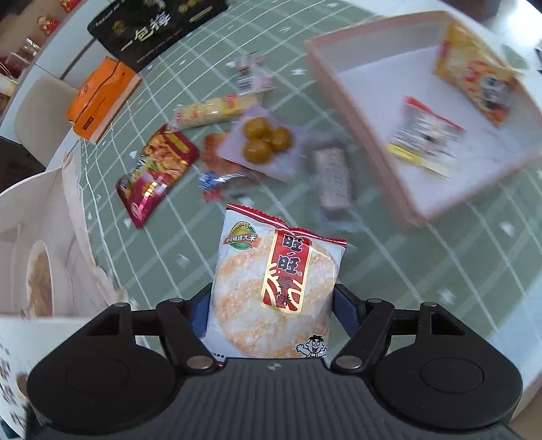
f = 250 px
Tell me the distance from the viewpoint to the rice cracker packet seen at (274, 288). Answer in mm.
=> Estimated at 114 millimeters.
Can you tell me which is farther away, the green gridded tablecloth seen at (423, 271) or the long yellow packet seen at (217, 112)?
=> the long yellow packet
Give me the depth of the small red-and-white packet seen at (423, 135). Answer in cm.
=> The camera is 19.8 centimeters from the small red-and-white packet seen at (423, 135).
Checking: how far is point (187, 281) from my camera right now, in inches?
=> The camera is 10.4 inches from point (187, 281).
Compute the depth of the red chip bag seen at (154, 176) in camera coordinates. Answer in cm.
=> The depth is 29.0 centimeters.
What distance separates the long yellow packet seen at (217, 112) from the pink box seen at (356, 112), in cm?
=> Looks like 16.7 centimeters.
